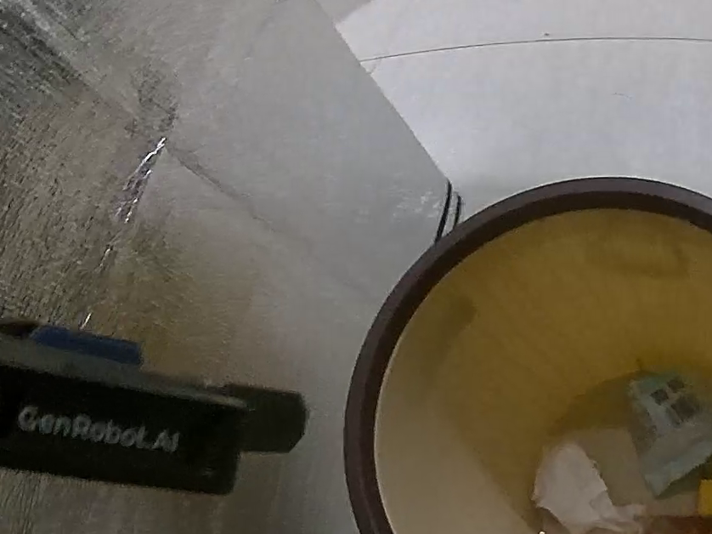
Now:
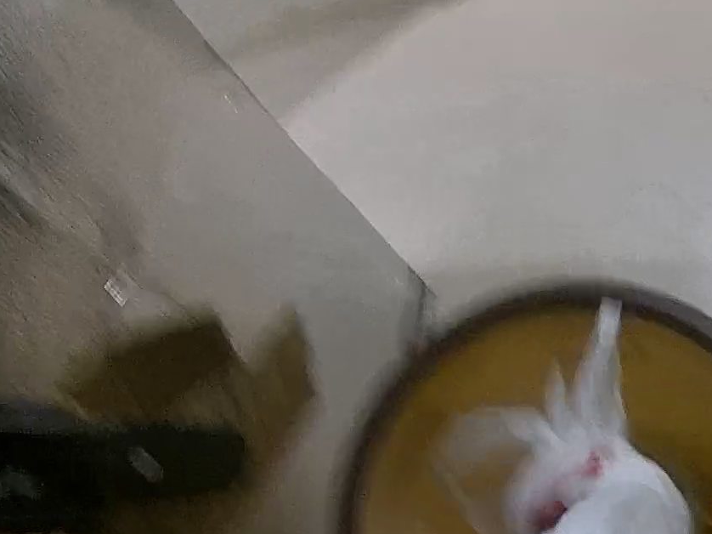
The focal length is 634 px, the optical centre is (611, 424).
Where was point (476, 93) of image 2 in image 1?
[525, 15]
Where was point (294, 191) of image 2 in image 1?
[336, 84]
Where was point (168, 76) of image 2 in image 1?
out of view
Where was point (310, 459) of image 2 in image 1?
[327, 355]
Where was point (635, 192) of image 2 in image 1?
[680, 122]
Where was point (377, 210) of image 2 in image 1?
[415, 120]
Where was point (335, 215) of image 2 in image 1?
[375, 113]
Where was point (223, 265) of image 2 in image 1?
[259, 146]
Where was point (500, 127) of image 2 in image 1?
[547, 48]
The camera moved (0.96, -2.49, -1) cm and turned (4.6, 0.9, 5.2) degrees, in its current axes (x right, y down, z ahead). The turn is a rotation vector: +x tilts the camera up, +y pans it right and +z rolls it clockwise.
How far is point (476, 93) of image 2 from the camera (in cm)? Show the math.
In image 1: (525, 15)
Lens distortion: too large to triangulate
Estimated depth ~ 73.6 cm
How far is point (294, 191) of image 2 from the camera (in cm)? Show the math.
In image 1: (336, 84)
Lens distortion: too large to triangulate
Estimated depth ~ 42.1 cm
